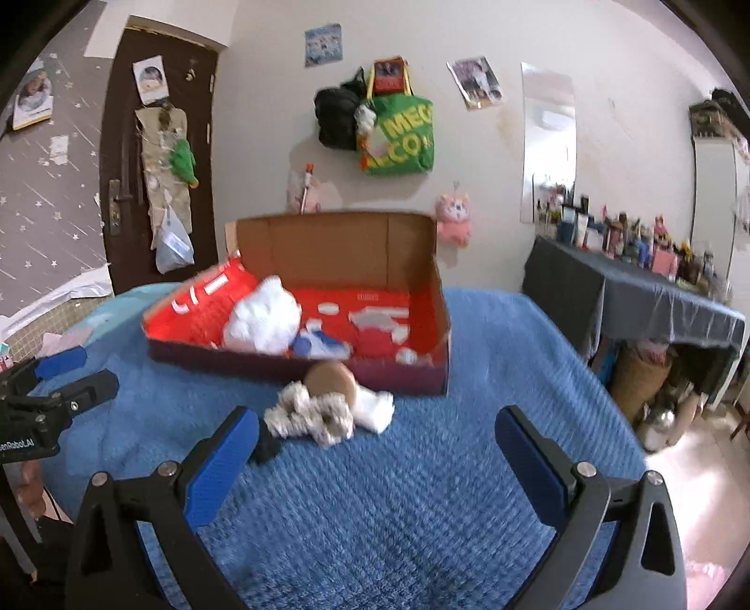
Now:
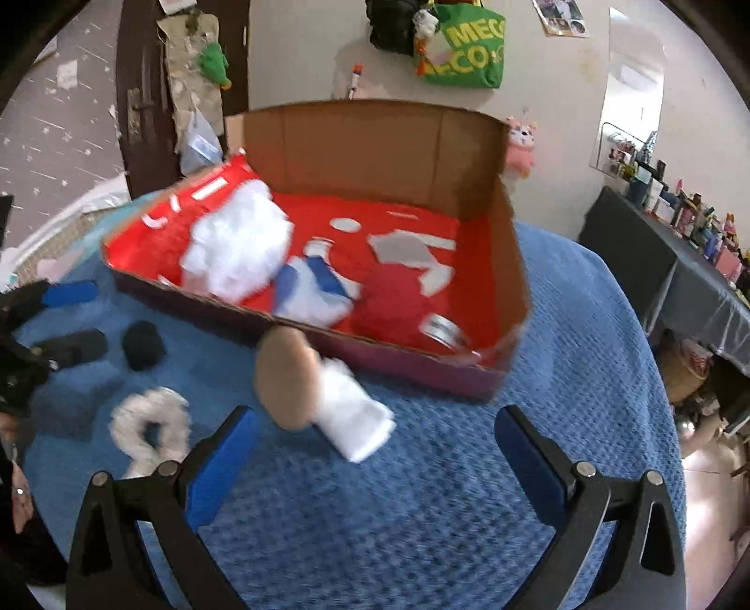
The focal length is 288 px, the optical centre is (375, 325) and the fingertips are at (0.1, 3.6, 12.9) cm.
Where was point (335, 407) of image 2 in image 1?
[362, 401]
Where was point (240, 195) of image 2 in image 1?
[268, 288]
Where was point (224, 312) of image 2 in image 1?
[272, 361]
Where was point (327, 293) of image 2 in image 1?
[334, 348]
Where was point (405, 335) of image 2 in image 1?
[388, 358]
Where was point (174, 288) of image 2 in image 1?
[226, 349]
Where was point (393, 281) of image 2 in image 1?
[372, 338]
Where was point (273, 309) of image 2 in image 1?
[306, 357]
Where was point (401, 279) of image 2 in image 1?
[377, 336]
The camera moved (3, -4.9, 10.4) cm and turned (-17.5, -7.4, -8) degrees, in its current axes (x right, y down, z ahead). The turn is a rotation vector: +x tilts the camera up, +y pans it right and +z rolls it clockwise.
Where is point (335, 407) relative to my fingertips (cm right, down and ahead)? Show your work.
Match in image 1: (362, 401)
Lens distortion: small
Corrected for the turn = (362, 401) rotated by (17.5, 7.4, 8) degrees = (395, 312)
Shift in y = 312 - 407 = -95 px
Pixels from centre = 312 - 325 = -13 px
Depth = (focal length × move down - pixels from centre × move ahead) / shift = (288 × (-4.9) - (-13) × 10.4) / (-95) = (-1411.2 - (-135.2)) / (-95) = -1276 / (-95) = 13.4 cm
Right of the camera = (x - centre x) × depth / focal length = (335 - 375) × 13.4 / 288 = -1.9 cm
Down from the camera = (y - centre y) × depth / focal length = (407 - 325) × 13.4 / 288 = 3.8 cm
Offset = (right, down, depth) - fingertips = (-1.9, 3.8, 13.4) - (0.1, 3.6, 12.9) = (-2.0, 0.2, 0.5) cm
Would closing now pinch that exact spot? maybe
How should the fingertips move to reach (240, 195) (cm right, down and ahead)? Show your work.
Match in image 1: (268, 288)
Lens distortion: too large to triangulate
Depth by eye ≈ 17.8 cm
Right of the camera ≈ -9.8 cm
Down from the camera ≈ -9.5 cm
Offset = (right, down, depth) - fingertips = (-9.8, -9.5, 17.8) - (0.1, 3.6, 12.9) = (-9.9, -13.1, 4.9) cm
Would closing now pinch that exact spot? no
